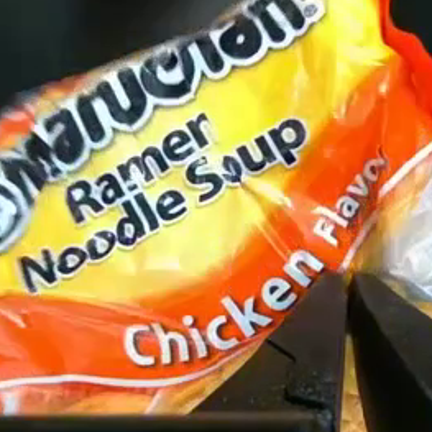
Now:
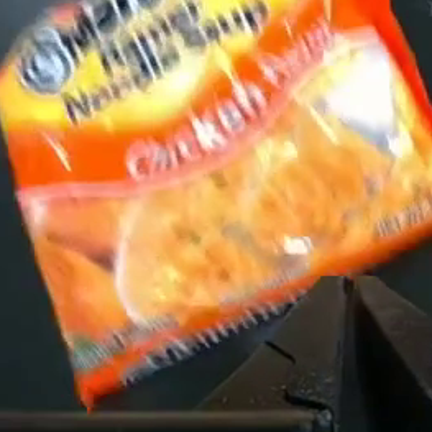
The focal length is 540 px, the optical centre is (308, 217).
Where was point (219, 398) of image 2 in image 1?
on the gripper
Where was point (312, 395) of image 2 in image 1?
on the gripper
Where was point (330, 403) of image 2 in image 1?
on the gripper
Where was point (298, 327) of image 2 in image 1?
on the gripper
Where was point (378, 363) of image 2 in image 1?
on the gripper
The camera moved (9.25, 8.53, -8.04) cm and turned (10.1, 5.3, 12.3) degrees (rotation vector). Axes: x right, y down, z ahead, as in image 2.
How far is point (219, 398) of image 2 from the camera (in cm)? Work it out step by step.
Same point in image 1: it moves with the camera, so can't triangulate
Depth ~ 6.2 cm
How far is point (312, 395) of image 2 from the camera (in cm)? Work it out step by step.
Same point in image 1: it moves with the camera, so can't triangulate
Depth ~ 6.2 cm
